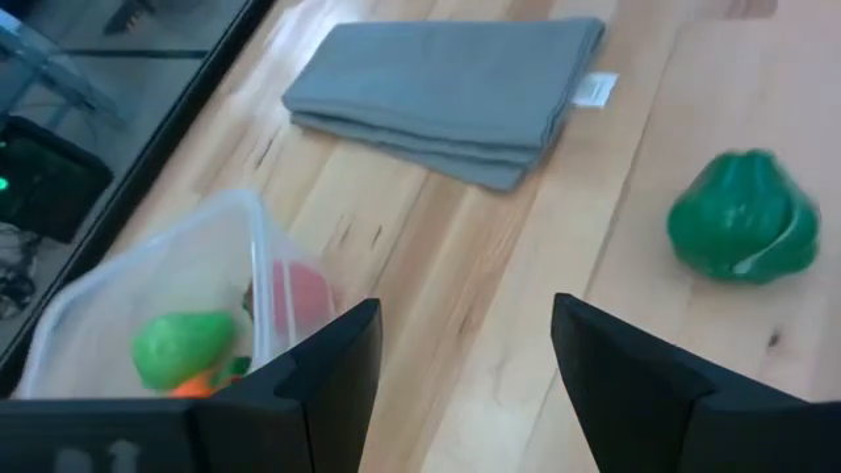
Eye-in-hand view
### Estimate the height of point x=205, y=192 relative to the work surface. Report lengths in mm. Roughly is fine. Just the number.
0

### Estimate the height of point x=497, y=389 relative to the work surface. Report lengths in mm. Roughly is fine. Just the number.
0

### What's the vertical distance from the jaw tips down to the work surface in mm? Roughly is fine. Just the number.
118

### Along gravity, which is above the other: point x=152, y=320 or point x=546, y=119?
point x=152, y=320

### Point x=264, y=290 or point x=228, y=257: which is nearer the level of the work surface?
point x=228, y=257

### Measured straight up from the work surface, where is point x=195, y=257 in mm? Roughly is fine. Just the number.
62

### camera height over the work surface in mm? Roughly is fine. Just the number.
219

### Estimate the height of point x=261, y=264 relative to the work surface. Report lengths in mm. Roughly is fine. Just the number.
84

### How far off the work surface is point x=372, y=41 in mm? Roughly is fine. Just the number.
16

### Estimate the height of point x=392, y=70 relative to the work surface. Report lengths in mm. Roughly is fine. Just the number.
17

